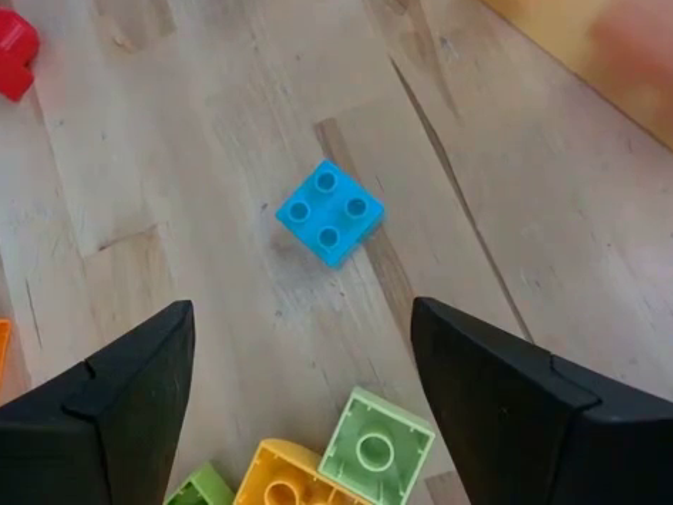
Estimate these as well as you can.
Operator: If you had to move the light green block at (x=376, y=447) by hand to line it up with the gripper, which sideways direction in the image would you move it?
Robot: left
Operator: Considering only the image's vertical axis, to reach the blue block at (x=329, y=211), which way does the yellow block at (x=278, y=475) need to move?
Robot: up
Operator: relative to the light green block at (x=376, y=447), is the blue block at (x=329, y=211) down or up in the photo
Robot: up
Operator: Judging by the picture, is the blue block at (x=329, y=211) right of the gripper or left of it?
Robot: right
